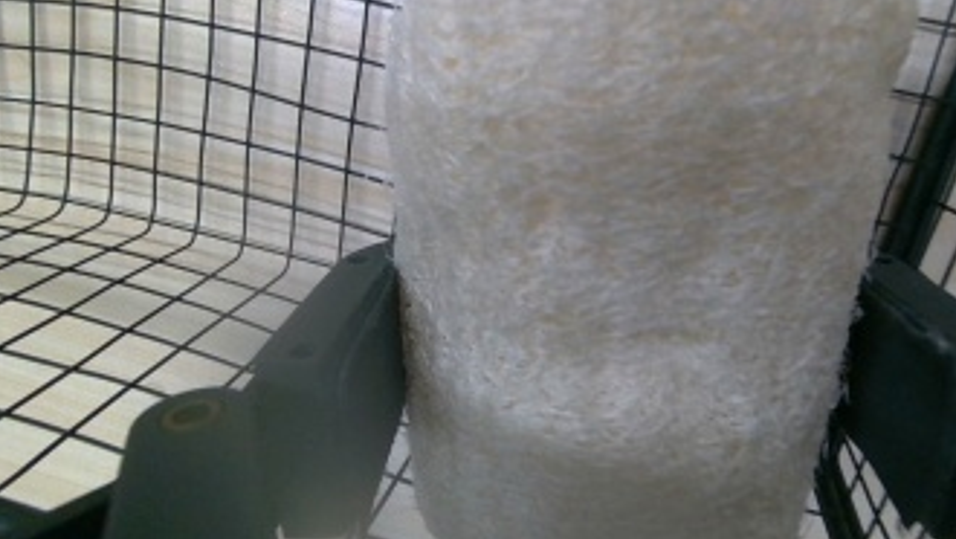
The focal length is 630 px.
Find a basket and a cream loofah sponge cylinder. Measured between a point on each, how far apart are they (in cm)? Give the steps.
Basket: pixel (166, 169), depth ~ 16.2 cm
Cream loofah sponge cylinder: pixel (638, 105), depth ~ 5.8 cm
Difference across the image ~ 10.8 cm
Depth difference = 16.2 - 5.8 = 10.4 cm
Total distance = sqrt(difference across the image**2 + depth difference**2) = sqrt(10.8**2 + 10.4**2) = 15.0 cm
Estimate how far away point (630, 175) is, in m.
0.06
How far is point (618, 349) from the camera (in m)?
0.07
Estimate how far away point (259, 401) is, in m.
0.06
